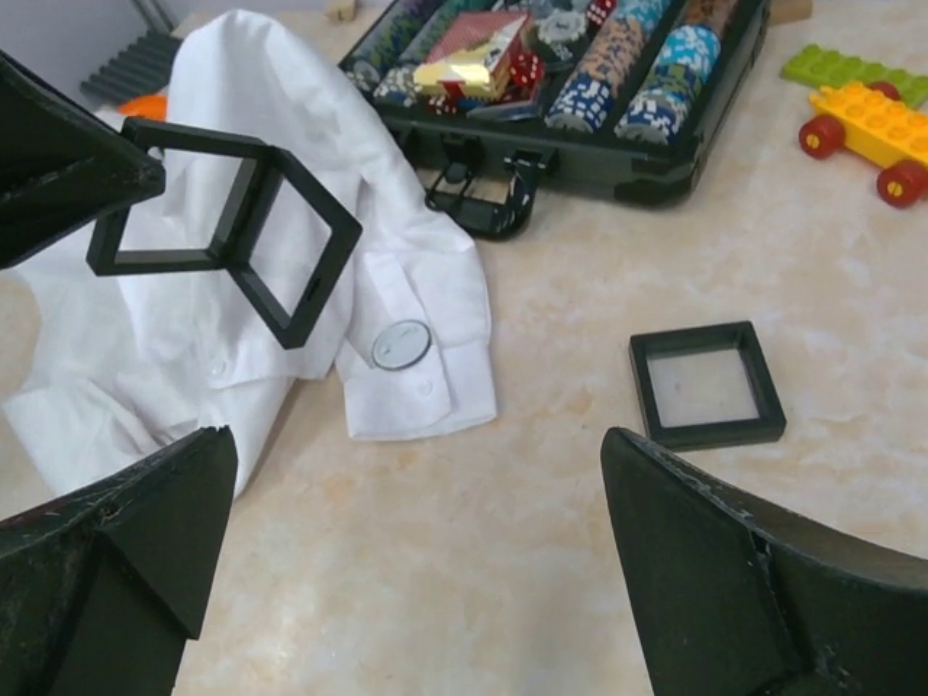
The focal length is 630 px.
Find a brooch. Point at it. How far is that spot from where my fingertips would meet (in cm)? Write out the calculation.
Where the fingertips would meet: at (412, 439), depth ~ 14.9 cm
Brooch: at (402, 345), depth ~ 43.3 cm
Forward = object depth - fingertip depth = 43.3 - 14.9 = 28.4 cm
Right of the fingertips ~ -1.5 cm
Down from the fingertips ~ -2.5 cm
Straight-line distance = sqrt(forward**2 + right**2 + down**2) = sqrt(28.4**2 + (-1.5)**2 + (-2.5)**2) = 28.5 cm
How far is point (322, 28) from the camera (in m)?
0.726
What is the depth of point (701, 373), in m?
0.373
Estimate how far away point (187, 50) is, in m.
0.472
